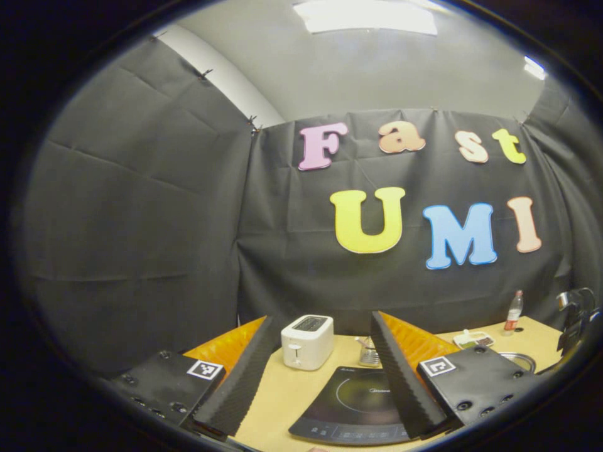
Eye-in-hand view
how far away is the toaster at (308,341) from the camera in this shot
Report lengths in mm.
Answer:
around 525 millimeters
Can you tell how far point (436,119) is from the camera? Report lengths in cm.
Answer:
around 87.9 centimeters
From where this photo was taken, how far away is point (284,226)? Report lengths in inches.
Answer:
around 41.8 inches
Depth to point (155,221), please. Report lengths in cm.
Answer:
around 62.3 centimeters
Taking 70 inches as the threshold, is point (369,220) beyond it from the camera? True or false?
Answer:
false
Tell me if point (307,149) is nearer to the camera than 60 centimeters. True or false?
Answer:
false
